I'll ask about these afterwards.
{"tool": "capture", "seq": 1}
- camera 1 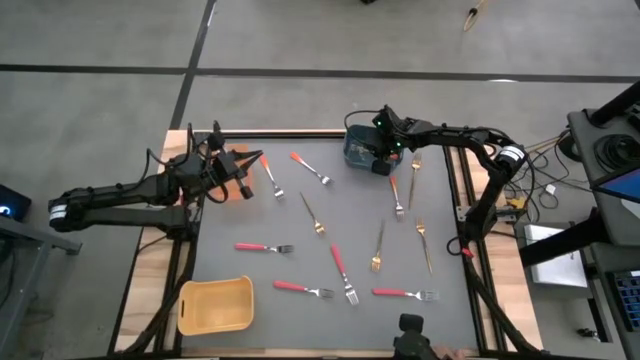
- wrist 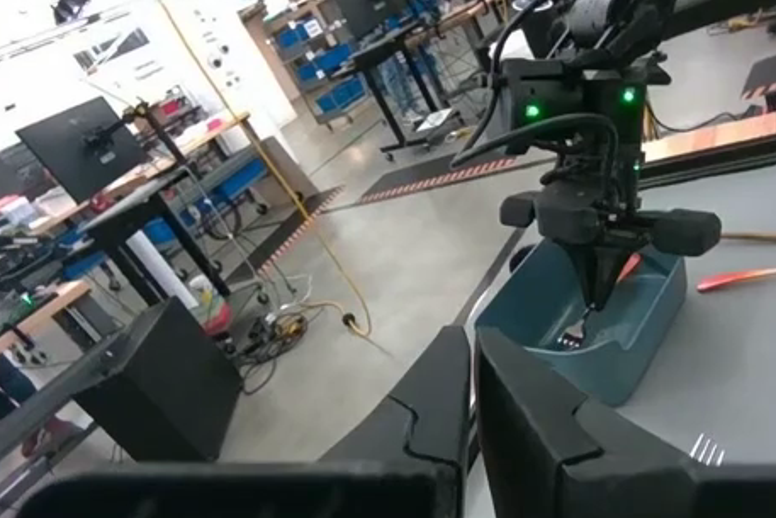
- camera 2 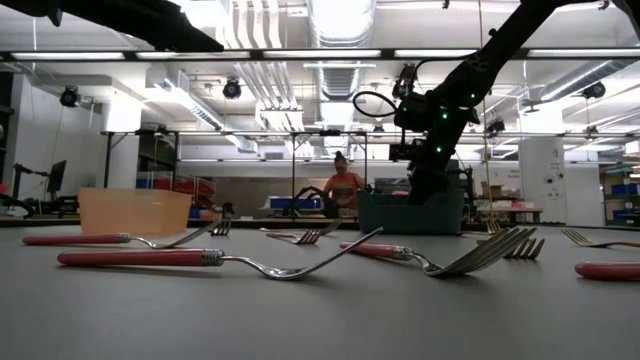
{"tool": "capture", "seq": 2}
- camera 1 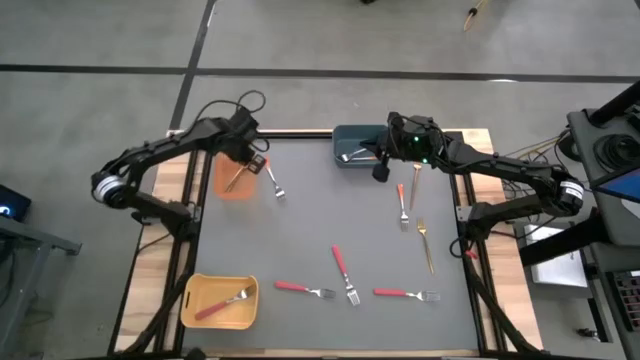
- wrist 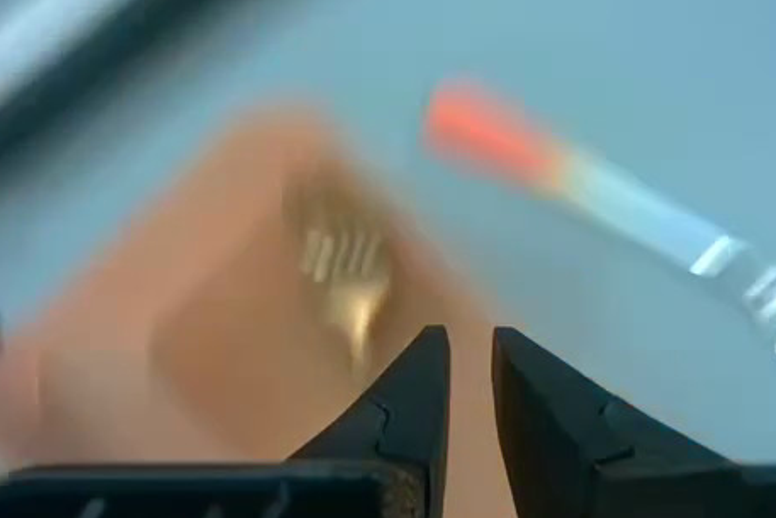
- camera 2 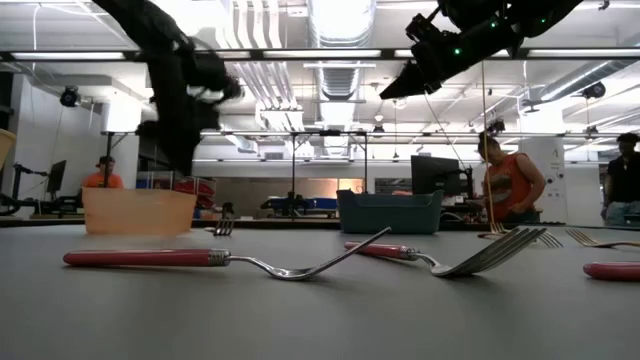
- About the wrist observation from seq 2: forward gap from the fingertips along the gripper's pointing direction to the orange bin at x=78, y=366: 6.9 cm
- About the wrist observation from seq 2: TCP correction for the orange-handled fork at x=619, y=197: right by 6.0 cm, up by 0.7 cm
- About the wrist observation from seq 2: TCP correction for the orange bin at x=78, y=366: left by 13.0 cm, down by 4.7 cm
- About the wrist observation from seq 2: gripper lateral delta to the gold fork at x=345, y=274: left by 3.8 cm
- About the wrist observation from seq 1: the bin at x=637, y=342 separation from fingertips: 37.8 cm
